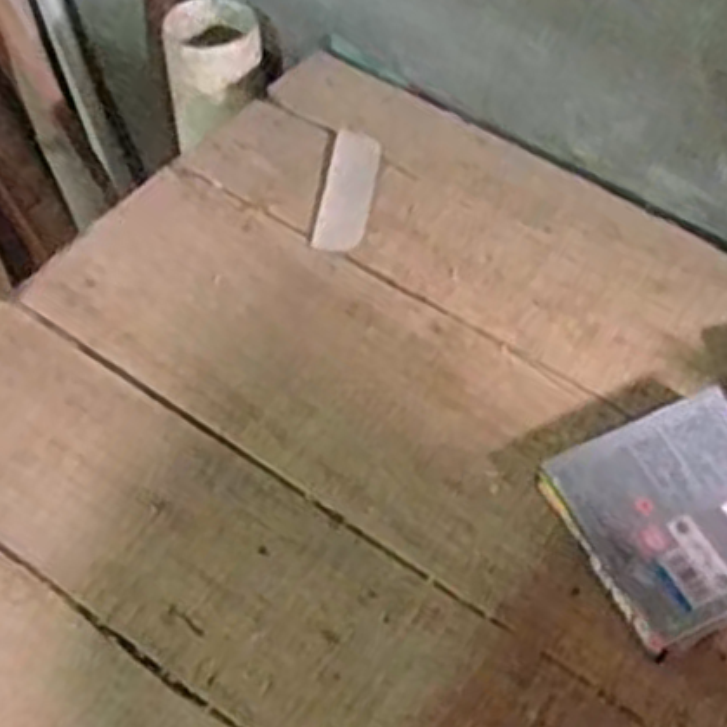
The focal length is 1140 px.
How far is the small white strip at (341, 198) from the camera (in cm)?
90.9
